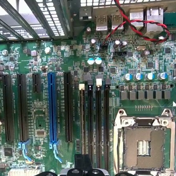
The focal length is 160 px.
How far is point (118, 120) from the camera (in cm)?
20.5
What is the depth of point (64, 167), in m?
0.218
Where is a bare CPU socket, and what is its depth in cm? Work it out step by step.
Position in the image: (143, 143)
Opposite edges: (143, 127), (143, 170)
Size in the image = 170 - 127 = 43 px
Actual size ~ 5.7 cm
Distance from the camera = focal length * actual size / size in the image = 160 * 5.7 / 43 = 21.2 cm
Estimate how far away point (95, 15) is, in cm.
18.0
